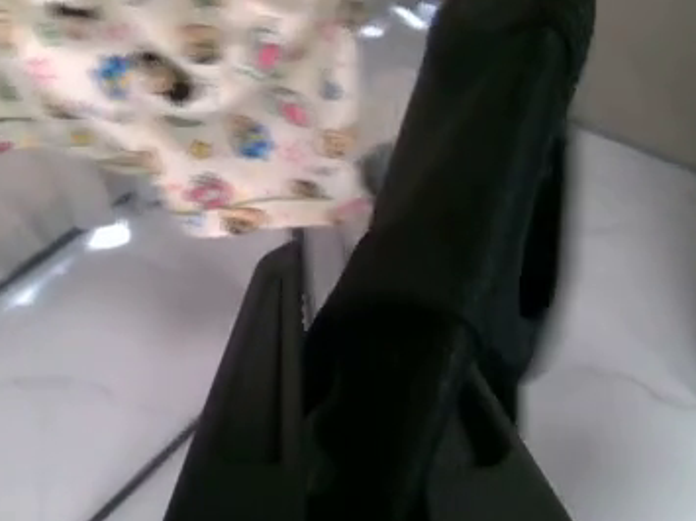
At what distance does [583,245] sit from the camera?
148.9 cm

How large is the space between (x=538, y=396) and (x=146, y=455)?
2.524 feet

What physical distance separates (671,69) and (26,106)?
1.40 meters

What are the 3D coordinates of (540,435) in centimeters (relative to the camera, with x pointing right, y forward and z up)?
(35.4, 121.8, -32.8)

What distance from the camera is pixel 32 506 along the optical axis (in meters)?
1.14

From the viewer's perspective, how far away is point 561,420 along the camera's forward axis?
124.0 cm

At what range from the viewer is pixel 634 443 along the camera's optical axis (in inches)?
47.67

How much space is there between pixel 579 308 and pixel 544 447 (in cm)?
33.3

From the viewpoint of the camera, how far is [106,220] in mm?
1537

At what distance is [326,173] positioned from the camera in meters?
0.71

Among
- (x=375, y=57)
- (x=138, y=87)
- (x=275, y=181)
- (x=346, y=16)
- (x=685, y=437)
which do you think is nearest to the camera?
(x=346, y=16)

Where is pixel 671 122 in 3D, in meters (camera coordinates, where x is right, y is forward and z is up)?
(0.753, 1.597, 0.323)

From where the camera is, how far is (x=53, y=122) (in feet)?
2.35

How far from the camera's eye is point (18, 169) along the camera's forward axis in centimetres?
136.9

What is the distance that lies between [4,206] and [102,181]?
228 mm

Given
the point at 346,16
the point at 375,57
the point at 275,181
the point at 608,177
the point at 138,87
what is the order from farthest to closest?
the point at 375,57 > the point at 608,177 > the point at 275,181 > the point at 138,87 > the point at 346,16

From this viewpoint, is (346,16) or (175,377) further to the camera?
(175,377)

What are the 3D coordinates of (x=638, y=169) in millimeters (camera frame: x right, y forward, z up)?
(696, 1636, 219)

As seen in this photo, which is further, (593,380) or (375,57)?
(375,57)

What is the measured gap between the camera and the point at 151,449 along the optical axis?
1.21 meters

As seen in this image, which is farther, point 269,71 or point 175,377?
point 175,377

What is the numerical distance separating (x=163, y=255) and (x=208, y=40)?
995 millimetres

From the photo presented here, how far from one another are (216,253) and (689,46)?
1.14 m
